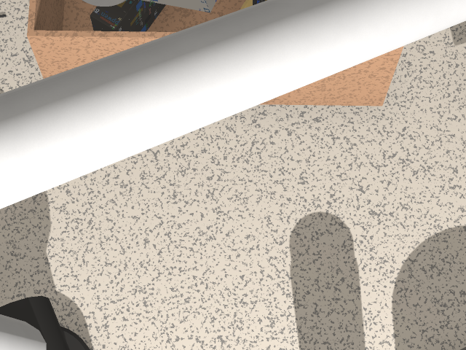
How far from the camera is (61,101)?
2.005ft

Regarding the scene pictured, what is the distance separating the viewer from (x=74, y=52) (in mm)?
1119

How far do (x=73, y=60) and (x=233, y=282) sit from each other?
0.293 metres

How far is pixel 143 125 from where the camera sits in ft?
2.080

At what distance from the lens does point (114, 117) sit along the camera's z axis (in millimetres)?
622

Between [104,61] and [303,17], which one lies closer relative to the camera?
[104,61]

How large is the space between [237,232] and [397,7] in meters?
0.516

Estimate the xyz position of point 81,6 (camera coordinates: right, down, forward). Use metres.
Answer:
(-0.179, -0.199, 1.282)

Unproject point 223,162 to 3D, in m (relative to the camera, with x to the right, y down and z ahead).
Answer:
(-0.010, -0.014, 1.223)

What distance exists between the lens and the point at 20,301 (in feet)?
3.249

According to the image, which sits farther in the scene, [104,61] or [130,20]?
[130,20]

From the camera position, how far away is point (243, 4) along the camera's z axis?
4.099ft

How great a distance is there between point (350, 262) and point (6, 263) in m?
0.377

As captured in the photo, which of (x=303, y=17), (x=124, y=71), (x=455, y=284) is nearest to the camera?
(x=124, y=71)

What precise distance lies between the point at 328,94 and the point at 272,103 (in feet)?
0.223

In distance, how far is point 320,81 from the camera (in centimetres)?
118.2

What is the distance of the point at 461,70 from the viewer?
1.262 meters

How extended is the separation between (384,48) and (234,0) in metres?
0.574

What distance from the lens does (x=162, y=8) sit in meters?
1.278

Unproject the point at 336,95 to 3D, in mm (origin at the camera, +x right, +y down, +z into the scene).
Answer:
(117, -90, 1218)

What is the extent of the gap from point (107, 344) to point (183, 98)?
569 millimetres

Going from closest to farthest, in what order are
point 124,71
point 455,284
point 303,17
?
point 124,71
point 303,17
point 455,284
